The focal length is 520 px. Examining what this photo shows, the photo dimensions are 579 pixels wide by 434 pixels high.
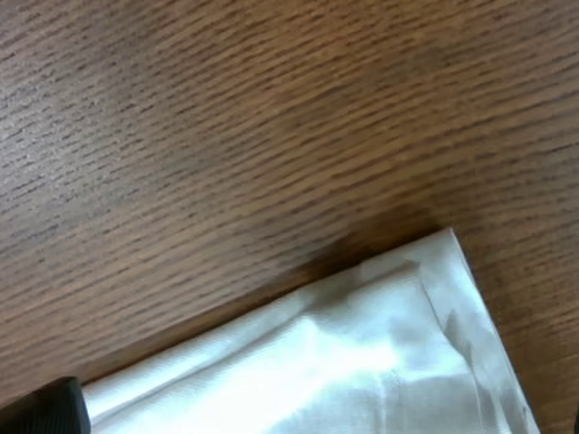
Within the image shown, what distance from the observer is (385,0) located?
4.33 inches

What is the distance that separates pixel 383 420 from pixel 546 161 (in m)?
0.079

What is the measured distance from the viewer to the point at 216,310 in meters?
0.146

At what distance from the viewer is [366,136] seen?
12.2 cm

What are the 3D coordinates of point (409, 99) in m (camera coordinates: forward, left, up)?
(0.118, -0.028, 0.027)

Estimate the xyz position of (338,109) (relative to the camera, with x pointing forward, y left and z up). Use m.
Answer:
(0.120, -0.012, 0.025)

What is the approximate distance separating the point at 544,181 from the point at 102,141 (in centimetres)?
10.8

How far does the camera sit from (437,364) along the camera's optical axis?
0.129 metres

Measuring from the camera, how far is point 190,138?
0.418 feet

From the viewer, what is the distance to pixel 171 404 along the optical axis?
0.148 m

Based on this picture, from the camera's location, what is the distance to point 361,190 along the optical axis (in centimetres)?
12.8

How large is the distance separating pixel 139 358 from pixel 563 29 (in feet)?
0.462

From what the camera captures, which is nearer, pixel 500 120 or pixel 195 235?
pixel 500 120

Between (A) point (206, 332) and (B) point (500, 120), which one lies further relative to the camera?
(A) point (206, 332)

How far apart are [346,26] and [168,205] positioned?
0.062 meters

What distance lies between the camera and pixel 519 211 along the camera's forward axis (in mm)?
125

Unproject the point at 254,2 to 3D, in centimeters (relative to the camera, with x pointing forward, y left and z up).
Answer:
(11.3, 0.7, 4.7)

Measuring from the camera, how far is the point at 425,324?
12.5 centimetres

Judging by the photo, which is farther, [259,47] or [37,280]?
[37,280]

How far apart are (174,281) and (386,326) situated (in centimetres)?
5.8

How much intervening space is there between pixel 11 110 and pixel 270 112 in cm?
6.1
